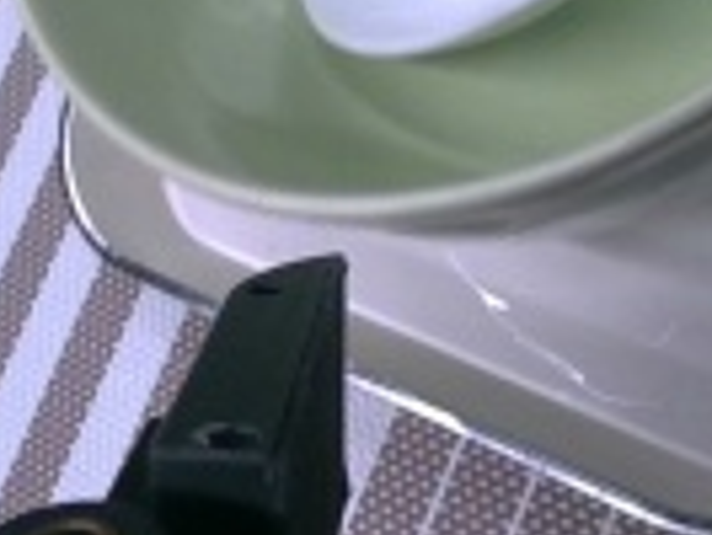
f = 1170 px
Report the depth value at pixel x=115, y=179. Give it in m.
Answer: Approximately 0.205 metres.
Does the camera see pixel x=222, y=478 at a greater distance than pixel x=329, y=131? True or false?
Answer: False.
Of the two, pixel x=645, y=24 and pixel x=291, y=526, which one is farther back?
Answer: Pixel x=645, y=24.
